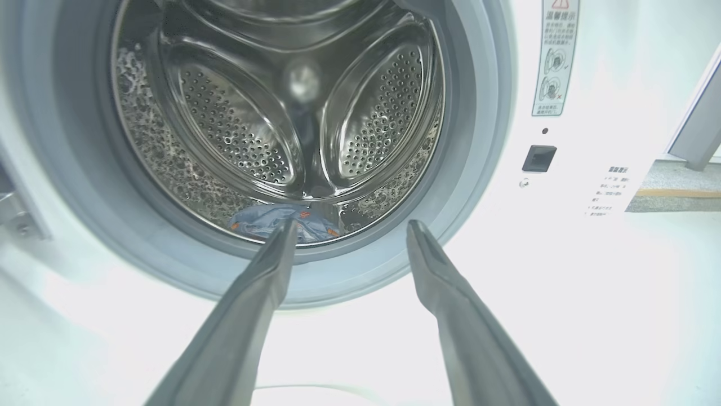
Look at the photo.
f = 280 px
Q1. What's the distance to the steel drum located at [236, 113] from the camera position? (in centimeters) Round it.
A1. It's about 51 cm away.

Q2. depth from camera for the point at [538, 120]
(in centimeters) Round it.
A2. The point at [538, 120] sits about 20 cm away.

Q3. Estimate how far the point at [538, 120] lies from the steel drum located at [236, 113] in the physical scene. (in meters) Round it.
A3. Around 0.48 m, point to point.

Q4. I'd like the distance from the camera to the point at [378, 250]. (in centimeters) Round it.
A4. Approximately 28 cm.

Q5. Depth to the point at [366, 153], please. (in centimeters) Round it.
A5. Around 57 cm.

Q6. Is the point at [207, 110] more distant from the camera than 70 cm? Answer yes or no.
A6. No

